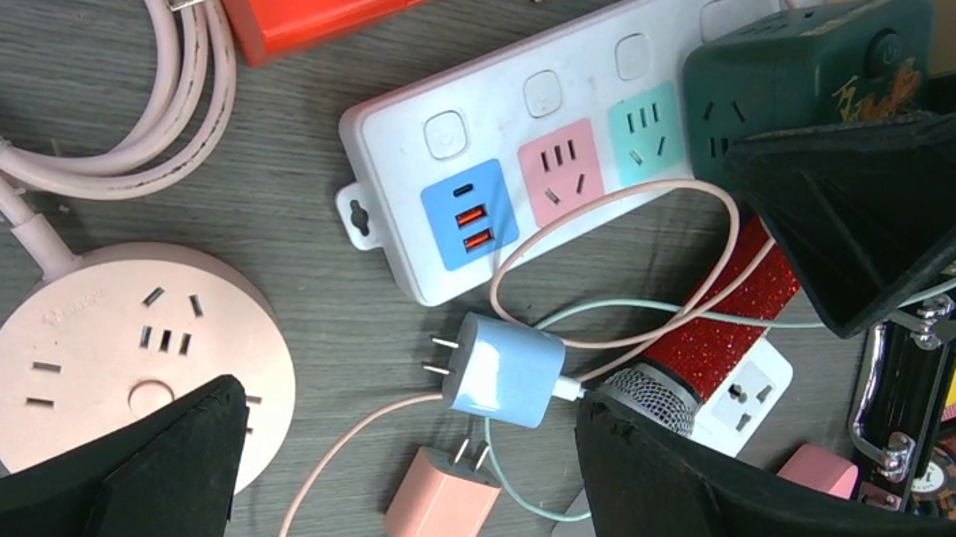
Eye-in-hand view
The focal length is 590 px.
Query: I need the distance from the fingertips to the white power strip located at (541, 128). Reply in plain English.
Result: Distance from the fingertips to the white power strip located at (541, 128): 12.9 centimetres.
